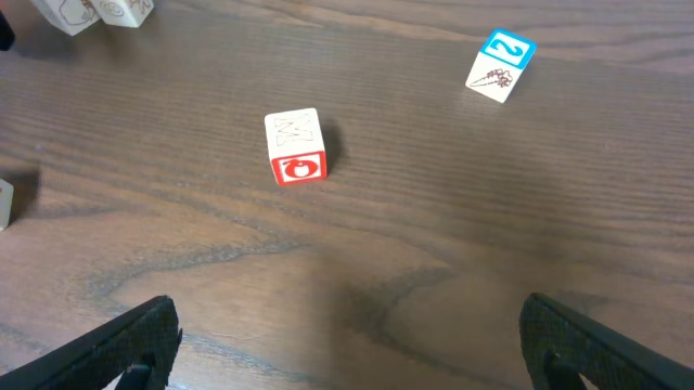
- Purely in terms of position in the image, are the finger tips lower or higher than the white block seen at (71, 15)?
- The finger tips are lower in the image.
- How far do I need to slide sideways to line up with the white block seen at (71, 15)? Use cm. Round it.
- Approximately 22 centimetres to the left.
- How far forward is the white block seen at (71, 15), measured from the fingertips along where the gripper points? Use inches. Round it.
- I'd say 9 inches.
